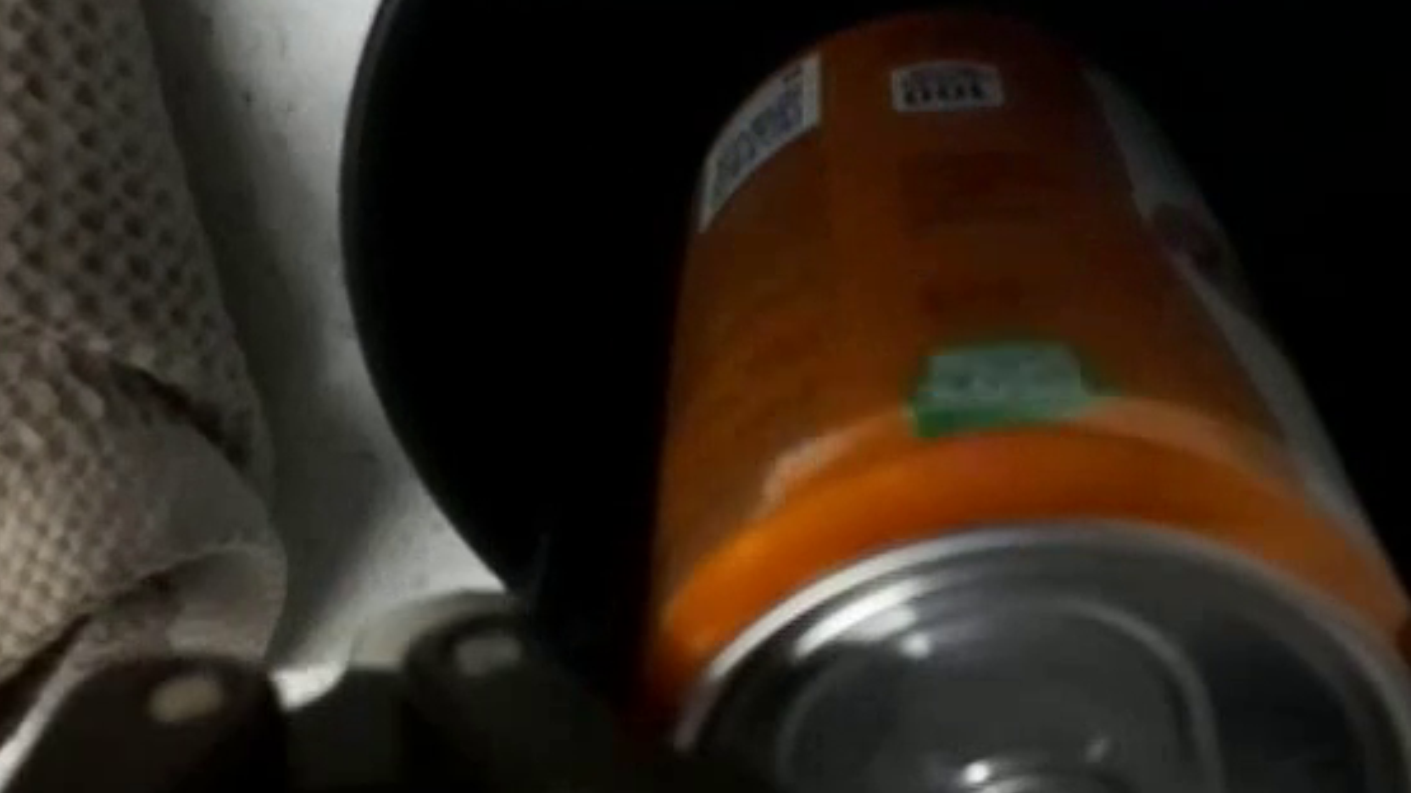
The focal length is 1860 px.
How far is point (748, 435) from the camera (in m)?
0.14
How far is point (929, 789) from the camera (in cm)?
12.9
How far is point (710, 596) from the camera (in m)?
0.13
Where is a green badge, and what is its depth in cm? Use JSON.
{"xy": [1002, 382], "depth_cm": 13.4}
